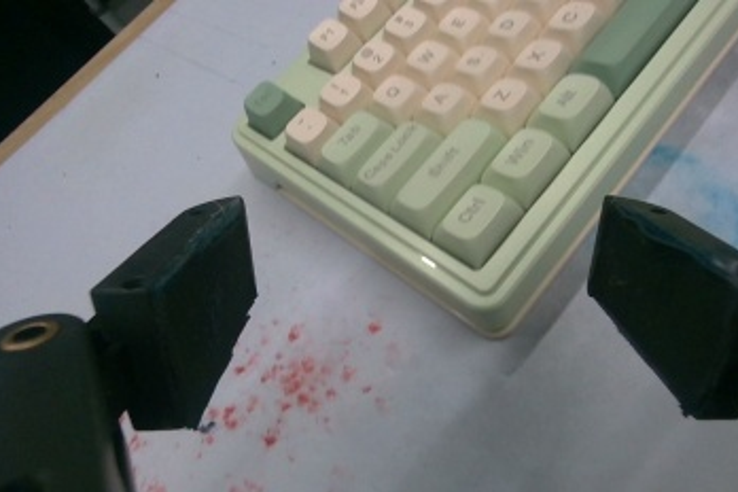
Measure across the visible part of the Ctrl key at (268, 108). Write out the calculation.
Real size ~ 1.9 cm
Edge pixels: (253, 128), (284, 90)
Size in pixels = sqrt((284 - 253)**2 + (128 - 90)**2) = 49 px
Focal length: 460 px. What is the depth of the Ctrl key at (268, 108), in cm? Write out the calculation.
Depth = focal length * real size / size in pixels = 460 * 1.9 / 49 = 17.8 cm
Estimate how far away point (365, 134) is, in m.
0.160
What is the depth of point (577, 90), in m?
0.139
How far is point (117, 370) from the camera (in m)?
0.070
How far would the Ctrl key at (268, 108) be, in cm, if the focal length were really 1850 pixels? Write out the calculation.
Depth = focal length * real size / size in pixels = 1850 * 1.9 / 49 = 71.7 cm
